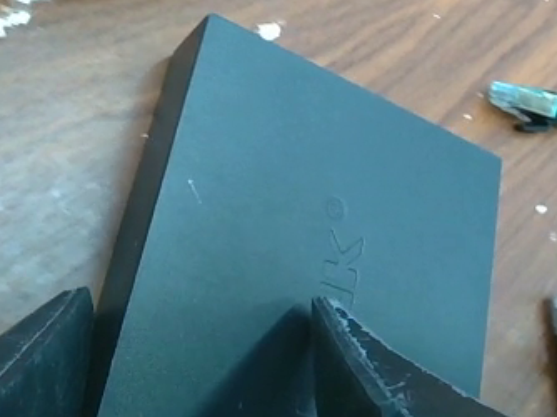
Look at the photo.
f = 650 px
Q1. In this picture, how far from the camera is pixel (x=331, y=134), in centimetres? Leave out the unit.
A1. 16.9

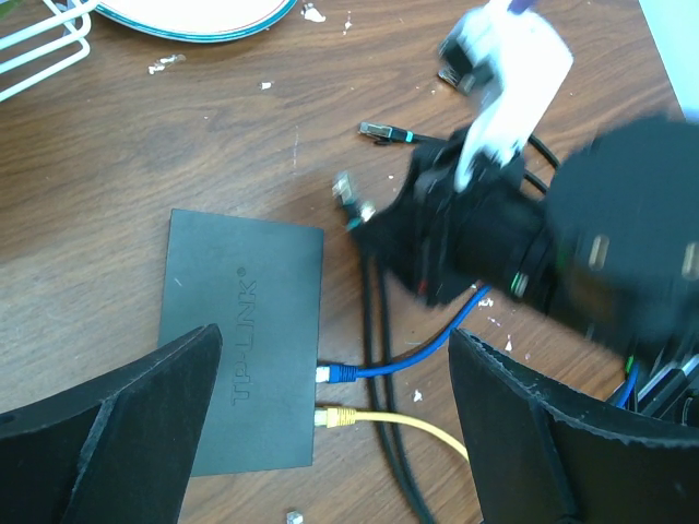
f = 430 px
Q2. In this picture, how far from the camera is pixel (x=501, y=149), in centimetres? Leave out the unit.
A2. 21.9

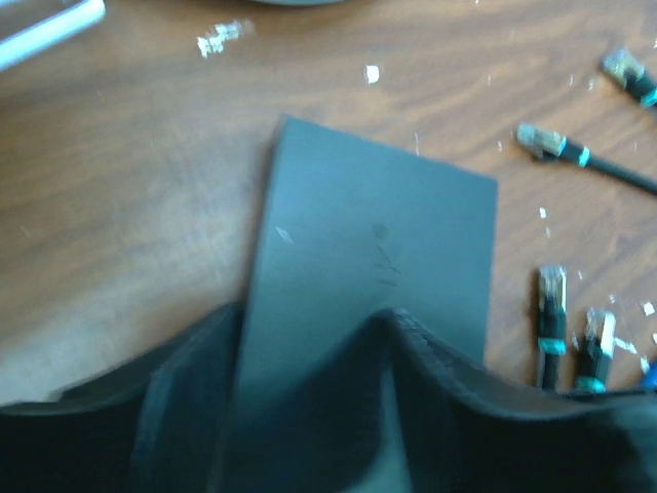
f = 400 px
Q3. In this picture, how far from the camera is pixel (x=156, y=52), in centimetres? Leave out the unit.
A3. 15.6

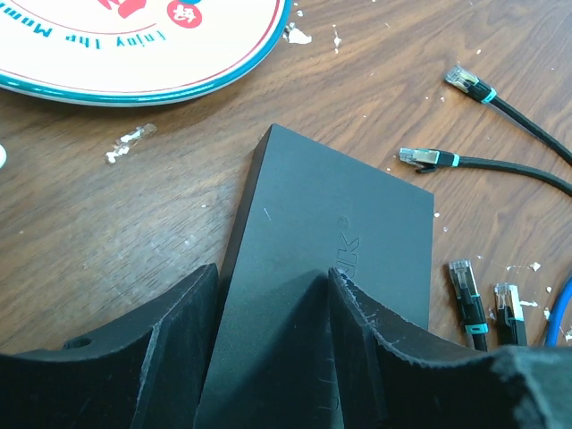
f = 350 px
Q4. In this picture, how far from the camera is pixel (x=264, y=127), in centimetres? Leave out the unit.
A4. 19.0

